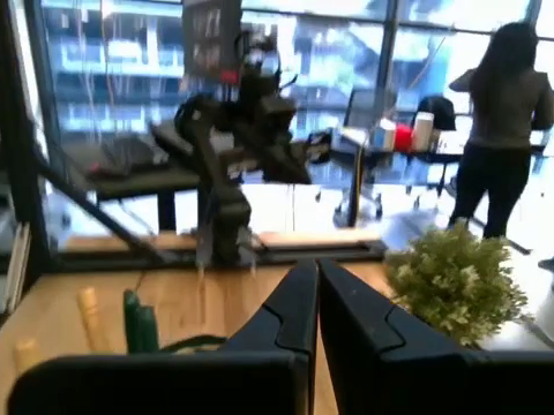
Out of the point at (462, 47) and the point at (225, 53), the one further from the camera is the point at (462, 47).
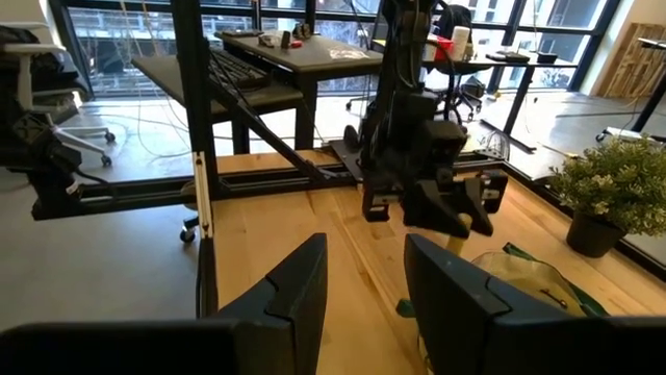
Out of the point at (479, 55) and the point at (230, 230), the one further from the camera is the point at (479, 55).
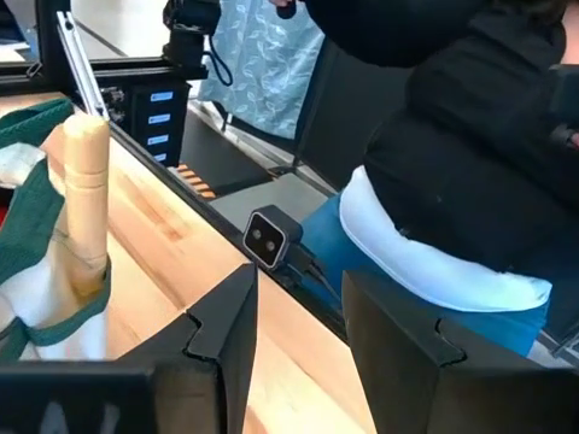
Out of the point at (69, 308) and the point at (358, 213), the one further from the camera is the point at (358, 213).
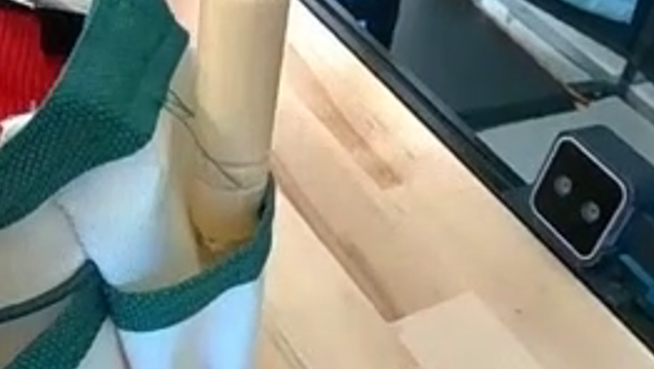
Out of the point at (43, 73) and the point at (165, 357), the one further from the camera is the point at (43, 73).
